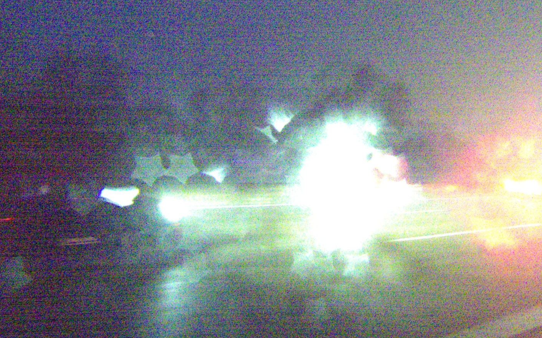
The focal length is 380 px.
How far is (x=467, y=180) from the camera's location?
23015mm

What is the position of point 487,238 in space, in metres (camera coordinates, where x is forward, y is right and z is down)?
(8.18, 4.89, 1.51)

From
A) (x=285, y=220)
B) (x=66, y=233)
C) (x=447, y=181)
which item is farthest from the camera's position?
(x=447, y=181)

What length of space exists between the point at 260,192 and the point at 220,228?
7222 millimetres

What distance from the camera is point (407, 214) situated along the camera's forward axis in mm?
12060

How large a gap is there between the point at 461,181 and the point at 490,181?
2.47 metres

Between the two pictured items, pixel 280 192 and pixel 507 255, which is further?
pixel 280 192

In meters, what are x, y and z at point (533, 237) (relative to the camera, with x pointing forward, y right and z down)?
(8.30, 6.06, 1.52)

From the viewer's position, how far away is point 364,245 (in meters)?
7.28

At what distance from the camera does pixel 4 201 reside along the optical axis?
5.49 metres

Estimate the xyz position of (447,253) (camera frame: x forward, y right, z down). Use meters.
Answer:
(6.63, 3.21, 1.47)

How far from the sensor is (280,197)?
16.4 metres

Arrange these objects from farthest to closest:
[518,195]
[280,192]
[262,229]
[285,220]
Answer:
[518,195]
[280,192]
[285,220]
[262,229]

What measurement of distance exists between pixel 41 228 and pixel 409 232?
7165 mm

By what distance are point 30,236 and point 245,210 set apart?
286 inches

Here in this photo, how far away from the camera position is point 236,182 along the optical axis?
61.5ft

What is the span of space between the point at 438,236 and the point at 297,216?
4.04 m

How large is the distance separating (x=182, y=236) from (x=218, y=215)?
3207 millimetres

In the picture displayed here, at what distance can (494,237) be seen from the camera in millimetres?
8165

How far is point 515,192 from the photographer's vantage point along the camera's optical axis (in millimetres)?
19699

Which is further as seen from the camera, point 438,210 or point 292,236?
point 438,210

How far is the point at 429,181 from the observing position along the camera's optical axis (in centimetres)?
2121

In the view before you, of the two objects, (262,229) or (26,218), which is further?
(262,229)
